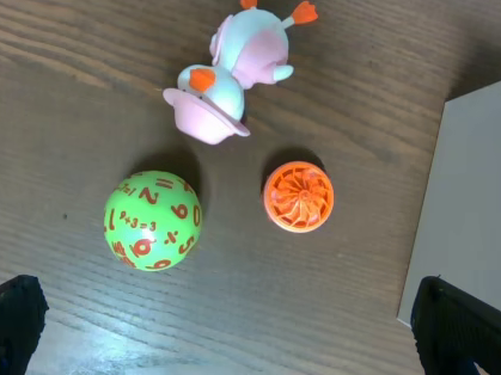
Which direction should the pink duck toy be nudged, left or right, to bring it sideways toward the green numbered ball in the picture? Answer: left
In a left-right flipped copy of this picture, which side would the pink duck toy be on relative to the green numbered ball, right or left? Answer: left
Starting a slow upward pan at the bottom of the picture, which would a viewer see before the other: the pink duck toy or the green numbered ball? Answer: the green numbered ball
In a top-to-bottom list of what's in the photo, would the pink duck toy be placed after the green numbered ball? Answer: no
